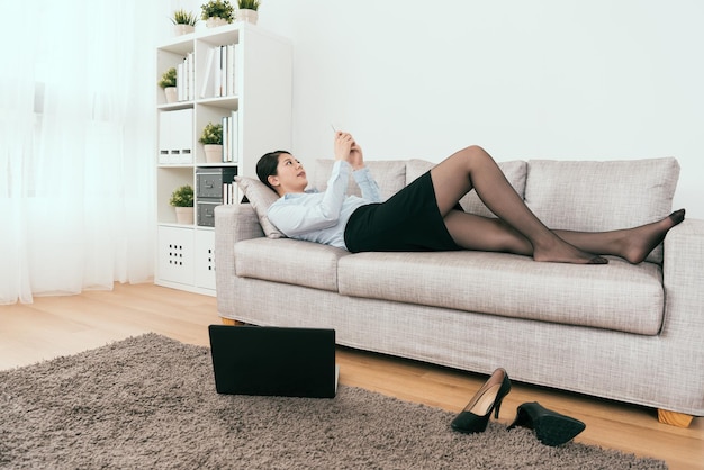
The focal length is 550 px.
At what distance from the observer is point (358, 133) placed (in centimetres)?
334

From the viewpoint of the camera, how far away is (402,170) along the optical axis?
8.73 feet

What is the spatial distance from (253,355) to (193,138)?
223 cm

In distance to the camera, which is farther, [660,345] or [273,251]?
[273,251]

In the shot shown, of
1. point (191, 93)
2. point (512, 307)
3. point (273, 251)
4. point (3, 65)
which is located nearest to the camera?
point (512, 307)

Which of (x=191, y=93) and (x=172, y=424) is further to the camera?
(x=191, y=93)

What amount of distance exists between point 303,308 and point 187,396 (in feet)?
2.29

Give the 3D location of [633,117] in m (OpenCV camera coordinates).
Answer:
(1.30, -0.54, 2.51)

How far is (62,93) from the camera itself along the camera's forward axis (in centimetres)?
326

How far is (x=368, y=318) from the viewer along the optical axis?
2.08m

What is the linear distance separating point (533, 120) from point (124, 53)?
2.63 metres

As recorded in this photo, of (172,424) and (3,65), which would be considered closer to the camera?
(172,424)

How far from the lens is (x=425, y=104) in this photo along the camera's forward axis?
308 centimetres

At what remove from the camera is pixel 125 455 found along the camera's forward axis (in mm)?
1272

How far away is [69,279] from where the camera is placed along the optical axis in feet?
10.8

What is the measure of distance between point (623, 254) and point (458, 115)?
1362 mm

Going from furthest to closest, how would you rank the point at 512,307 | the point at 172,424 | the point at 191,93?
the point at 191,93 > the point at 512,307 > the point at 172,424

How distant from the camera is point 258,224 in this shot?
8.55 feet

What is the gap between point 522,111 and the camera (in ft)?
9.14

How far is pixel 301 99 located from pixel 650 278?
2.54m

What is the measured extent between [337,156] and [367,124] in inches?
41.3

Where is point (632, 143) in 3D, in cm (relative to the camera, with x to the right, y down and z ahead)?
(130, -42, 252)

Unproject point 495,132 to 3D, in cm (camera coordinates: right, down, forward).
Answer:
(75, -54, 287)
